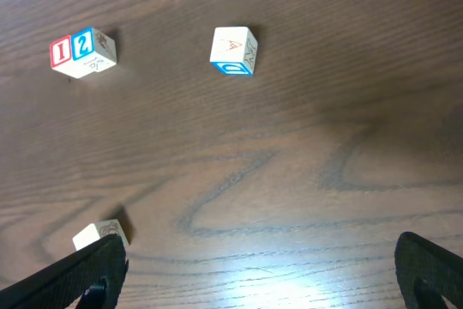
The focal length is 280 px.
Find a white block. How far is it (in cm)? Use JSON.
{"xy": [235, 42], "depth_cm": 22.8}
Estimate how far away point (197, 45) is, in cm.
27.2
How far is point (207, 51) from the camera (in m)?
0.268
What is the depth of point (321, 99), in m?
0.229
